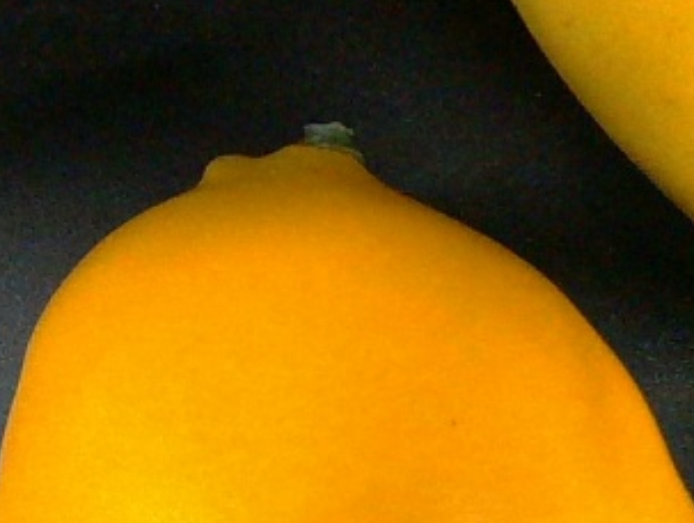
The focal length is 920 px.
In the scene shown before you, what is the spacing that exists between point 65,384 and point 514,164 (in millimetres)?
59

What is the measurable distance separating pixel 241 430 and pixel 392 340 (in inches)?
0.47

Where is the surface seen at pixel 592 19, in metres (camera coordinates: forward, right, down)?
(0.074, 0.019, -0.019)

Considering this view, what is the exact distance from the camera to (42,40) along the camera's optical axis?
106 mm

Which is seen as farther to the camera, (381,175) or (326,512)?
(381,175)

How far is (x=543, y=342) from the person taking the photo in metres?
0.07

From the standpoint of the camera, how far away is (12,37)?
10.6 cm

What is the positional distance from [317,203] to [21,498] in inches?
1.23

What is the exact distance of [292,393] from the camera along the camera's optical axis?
0.197 feet

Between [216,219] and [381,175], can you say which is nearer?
[216,219]

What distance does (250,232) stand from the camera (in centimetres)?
6.8

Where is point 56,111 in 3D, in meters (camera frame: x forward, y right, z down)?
(0.106, -0.034, -0.018)

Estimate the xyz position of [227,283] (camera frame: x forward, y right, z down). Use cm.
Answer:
(6.5, -0.9, 0.2)

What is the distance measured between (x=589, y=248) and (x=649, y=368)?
15 mm

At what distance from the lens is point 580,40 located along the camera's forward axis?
0.08 metres

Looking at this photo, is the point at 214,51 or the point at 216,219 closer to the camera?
the point at 216,219

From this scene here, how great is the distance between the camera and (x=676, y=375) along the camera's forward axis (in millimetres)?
104

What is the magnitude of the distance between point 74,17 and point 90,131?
14 mm

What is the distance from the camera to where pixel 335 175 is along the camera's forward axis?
3.02 inches

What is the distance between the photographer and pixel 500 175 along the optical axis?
0.10 m

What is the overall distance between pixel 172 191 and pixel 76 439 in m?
0.05
